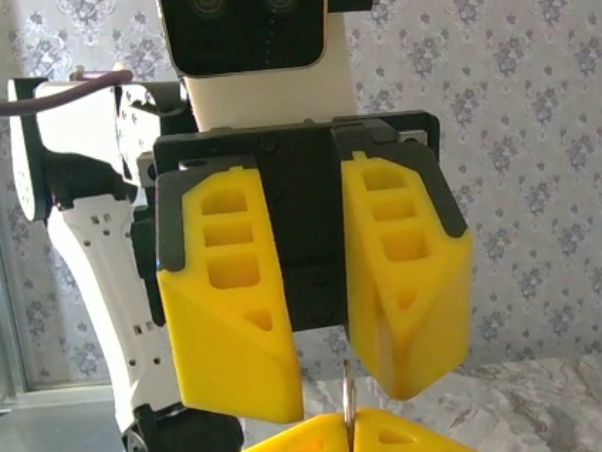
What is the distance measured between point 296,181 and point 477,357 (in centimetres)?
74.4

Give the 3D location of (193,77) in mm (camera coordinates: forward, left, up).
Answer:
(160, 30, 42)

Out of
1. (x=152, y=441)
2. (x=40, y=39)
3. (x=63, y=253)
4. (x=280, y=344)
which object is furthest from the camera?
(x=40, y=39)

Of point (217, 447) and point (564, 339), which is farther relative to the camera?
point (564, 339)

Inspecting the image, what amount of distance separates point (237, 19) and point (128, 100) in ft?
0.597

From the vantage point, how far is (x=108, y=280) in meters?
0.464

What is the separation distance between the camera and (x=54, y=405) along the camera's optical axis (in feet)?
2.379

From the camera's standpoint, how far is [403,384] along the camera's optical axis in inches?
4.23

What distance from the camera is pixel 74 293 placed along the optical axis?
0.754 meters

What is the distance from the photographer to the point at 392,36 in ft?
2.286

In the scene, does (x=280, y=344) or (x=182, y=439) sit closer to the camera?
(x=280, y=344)

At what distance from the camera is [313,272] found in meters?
0.178

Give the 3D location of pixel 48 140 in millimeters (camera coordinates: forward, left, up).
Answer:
(458, 200, 69)

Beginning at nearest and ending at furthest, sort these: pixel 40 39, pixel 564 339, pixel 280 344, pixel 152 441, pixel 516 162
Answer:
pixel 280 344
pixel 152 441
pixel 40 39
pixel 516 162
pixel 564 339

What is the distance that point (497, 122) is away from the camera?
0.735m

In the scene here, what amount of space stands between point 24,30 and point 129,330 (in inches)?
16.44

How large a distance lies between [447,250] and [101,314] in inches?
15.61

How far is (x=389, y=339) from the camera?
0.358ft

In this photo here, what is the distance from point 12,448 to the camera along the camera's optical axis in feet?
2.112

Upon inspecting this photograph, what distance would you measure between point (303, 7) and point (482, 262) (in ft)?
2.285

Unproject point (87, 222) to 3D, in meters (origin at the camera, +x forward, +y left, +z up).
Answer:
(0.482, 0.180, 0.003)
